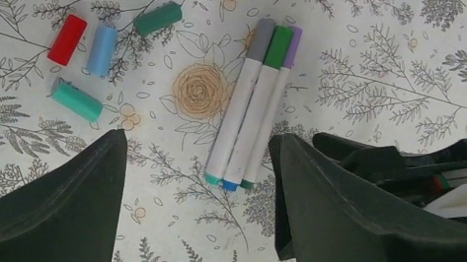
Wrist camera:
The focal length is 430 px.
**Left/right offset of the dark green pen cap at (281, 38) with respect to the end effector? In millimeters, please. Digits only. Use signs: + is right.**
51

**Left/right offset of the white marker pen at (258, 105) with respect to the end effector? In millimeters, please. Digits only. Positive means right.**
34

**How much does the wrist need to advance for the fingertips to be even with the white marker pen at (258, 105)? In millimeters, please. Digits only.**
102

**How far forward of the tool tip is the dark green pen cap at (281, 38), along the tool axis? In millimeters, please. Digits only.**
138

